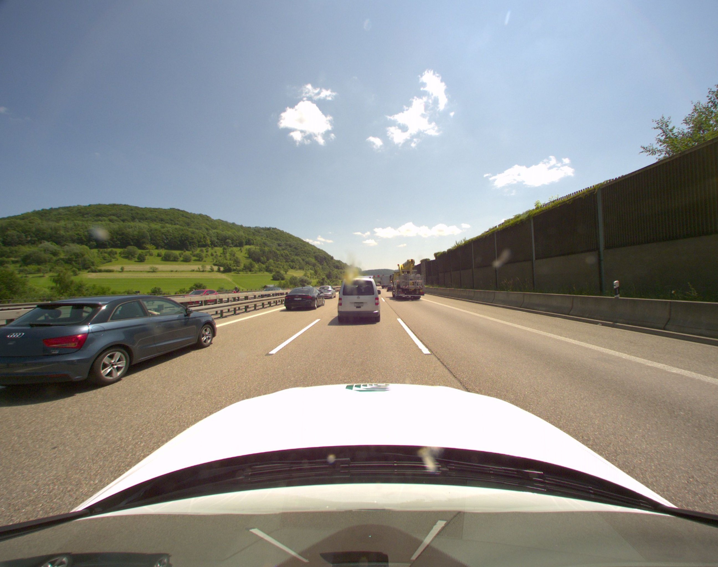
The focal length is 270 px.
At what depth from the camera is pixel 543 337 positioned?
7374 millimetres

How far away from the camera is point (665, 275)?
9323 millimetres

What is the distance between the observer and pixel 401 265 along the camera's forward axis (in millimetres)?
30419

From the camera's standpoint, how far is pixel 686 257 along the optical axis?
28.5ft

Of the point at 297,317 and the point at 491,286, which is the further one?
the point at 491,286

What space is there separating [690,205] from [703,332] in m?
4.56

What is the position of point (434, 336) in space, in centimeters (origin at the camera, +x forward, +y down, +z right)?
(776, 155, 203)

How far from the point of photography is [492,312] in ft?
45.3

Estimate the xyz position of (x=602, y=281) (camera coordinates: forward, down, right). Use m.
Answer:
(11.99, -0.04, 10.63)

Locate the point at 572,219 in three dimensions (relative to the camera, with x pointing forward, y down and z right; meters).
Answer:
(13.48, -3.10, 10.46)

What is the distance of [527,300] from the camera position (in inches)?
563

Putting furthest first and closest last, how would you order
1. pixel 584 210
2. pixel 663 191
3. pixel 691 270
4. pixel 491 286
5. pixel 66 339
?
pixel 491 286 > pixel 584 210 > pixel 663 191 > pixel 691 270 > pixel 66 339

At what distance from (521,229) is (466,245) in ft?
34.6

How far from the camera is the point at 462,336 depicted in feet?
24.9

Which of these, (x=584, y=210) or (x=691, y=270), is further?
(x=584, y=210)

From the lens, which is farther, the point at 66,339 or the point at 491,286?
the point at 491,286

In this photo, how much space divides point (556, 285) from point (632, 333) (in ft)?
25.9

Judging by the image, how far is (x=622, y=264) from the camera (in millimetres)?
10878

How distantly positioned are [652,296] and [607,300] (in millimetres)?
1392

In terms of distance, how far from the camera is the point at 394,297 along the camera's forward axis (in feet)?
100

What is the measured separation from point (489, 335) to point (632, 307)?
5.09 meters

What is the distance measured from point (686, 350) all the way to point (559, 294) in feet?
21.4

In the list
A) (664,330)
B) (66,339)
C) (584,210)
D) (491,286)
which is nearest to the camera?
(66,339)
